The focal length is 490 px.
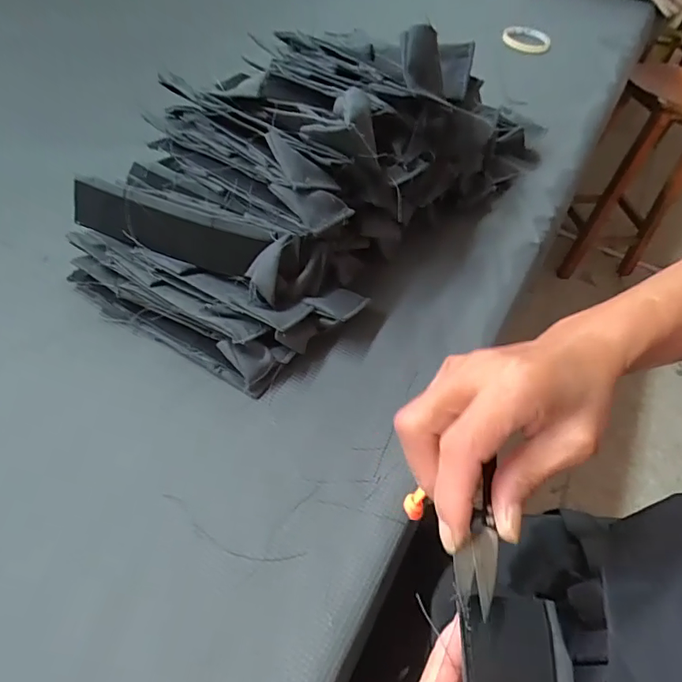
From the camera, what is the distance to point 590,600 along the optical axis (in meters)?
0.296

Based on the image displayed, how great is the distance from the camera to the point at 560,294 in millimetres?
1629

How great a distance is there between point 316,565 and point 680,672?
7.60 inches

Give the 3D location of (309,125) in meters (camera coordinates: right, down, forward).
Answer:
(-0.023, -0.162, 0.370)

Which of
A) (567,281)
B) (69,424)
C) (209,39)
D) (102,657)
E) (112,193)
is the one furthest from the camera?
(567,281)

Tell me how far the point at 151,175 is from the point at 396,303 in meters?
0.247

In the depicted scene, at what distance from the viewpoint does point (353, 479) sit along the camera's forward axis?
0.341 metres

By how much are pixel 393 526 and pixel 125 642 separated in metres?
0.167

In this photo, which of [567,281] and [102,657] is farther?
[567,281]

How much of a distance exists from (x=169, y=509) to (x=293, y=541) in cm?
8.3

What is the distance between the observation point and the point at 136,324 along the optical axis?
0.403 metres

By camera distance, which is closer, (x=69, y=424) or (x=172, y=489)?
(x=172, y=489)

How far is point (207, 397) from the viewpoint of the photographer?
0.373 m

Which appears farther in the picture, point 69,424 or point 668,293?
point 69,424

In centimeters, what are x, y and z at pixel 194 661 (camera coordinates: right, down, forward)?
(-7.9, 17.4, 26.7)

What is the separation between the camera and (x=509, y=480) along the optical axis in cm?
20.7

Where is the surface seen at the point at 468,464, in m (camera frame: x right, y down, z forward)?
(0.049, 0.048, 0.189)

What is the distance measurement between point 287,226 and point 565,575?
30.6 cm

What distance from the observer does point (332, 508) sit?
1.075ft

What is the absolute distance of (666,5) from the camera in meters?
1.007

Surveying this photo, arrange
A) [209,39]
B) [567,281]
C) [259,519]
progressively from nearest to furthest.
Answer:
[259,519] → [209,39] → [567,281]

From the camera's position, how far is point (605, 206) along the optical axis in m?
1.480

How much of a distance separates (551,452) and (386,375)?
0.668ft
